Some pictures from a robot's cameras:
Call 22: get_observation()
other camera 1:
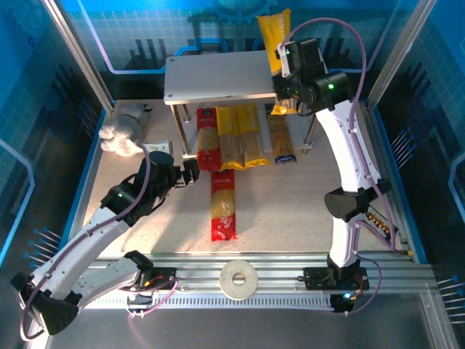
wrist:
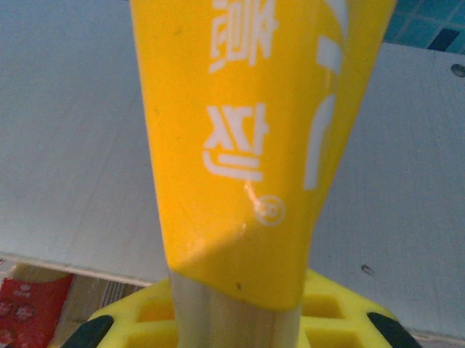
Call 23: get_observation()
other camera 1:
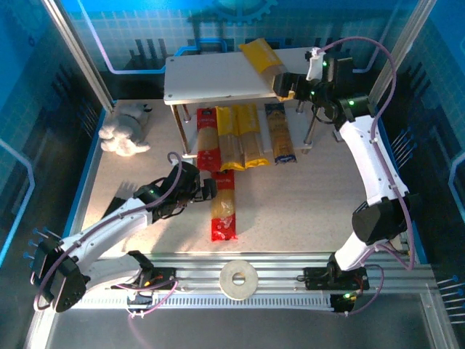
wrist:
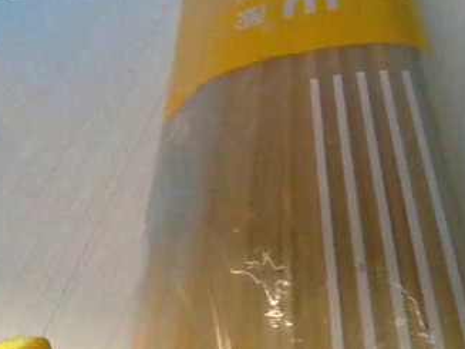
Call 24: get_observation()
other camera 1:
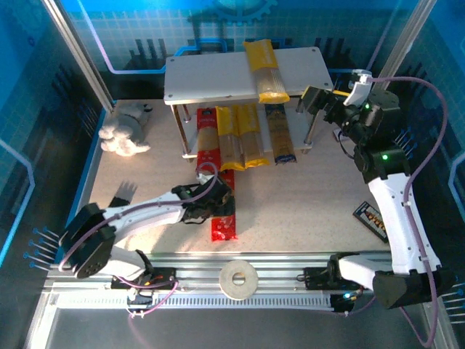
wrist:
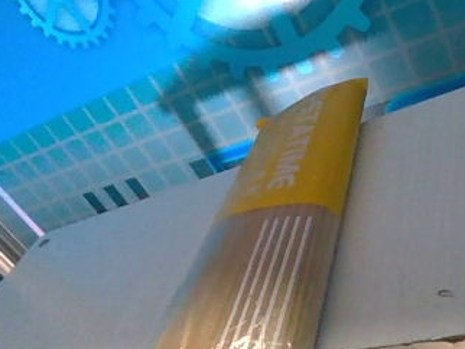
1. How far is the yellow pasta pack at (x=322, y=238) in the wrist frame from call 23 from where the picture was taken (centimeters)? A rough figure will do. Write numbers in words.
twelve centimetres
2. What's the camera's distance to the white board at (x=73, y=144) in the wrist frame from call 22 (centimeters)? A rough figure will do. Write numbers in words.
sixteen centimetres
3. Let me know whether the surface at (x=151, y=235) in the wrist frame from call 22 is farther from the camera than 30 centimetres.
no
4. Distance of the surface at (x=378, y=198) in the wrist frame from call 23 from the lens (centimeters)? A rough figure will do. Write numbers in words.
twelve centimetres
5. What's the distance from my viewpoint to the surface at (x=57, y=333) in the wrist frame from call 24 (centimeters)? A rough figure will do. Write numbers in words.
thirty-seven centimetres
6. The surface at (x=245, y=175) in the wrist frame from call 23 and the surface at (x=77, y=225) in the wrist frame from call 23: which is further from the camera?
the surface at (x=77, y=225) in the wrist frame from call 23
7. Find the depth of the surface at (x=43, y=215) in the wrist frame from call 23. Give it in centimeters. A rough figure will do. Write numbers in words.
twenty-one centimetres
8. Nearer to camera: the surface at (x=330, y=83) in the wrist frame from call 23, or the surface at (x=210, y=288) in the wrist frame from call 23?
the surface at (x=210, y=288) in the wrist frame from call 23
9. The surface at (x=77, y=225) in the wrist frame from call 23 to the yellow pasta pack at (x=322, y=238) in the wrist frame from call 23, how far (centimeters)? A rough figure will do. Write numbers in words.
ten centimetres
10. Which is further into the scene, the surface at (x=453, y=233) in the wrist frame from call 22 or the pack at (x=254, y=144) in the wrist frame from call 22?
the surface at (x=453, y=233) in the wrist frame from call 22
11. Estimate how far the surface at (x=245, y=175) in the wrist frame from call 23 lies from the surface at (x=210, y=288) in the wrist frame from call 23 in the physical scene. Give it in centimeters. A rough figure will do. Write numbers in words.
three centimetres
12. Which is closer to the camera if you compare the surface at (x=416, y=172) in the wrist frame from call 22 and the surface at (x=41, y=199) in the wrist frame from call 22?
the surface at (x=41, y=199) in the wrist frame from call 22
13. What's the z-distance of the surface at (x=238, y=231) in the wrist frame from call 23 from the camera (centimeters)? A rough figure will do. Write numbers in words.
thirteen centimetres
